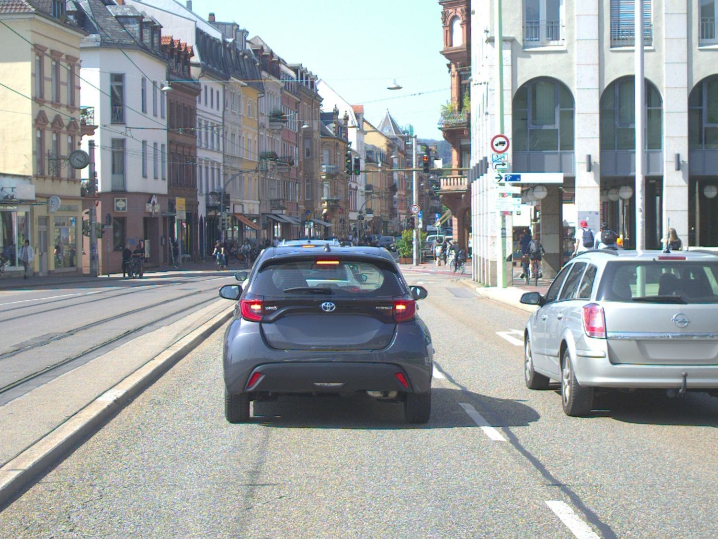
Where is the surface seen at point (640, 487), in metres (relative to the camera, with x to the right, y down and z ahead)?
(1.79, 1.38, 10.49)

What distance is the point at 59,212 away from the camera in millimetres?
77083

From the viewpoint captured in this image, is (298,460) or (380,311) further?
(380,311)

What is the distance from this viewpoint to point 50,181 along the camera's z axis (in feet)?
248

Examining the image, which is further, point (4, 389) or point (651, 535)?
point (4, 389)

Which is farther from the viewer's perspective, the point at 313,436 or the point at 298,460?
the point at 313,436

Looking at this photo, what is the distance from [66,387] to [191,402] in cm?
153

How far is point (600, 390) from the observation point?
13.8m

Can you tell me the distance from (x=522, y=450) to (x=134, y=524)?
4.10 metres

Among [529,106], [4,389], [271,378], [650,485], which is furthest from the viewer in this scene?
[529,106]

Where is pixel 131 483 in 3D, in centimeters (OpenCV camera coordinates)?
(-146, 136, 1048)

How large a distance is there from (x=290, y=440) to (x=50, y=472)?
270cm

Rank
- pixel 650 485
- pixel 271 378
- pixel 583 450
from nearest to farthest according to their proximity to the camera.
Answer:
pixel 650 485 < pixel 583 450 < pixel 271 378

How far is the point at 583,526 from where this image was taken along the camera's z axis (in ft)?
29.2

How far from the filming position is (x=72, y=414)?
1365 centimetres

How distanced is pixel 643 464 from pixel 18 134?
6675cm

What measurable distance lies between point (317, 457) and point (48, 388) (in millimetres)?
5330

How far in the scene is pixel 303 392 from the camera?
13.2 metres

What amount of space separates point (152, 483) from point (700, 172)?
45134 mm

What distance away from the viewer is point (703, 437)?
1324cm

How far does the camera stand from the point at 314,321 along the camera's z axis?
1326 cm

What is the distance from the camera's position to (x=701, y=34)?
53.4 m

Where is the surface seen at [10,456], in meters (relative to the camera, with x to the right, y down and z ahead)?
(-2.33, 1.24, 10.96)
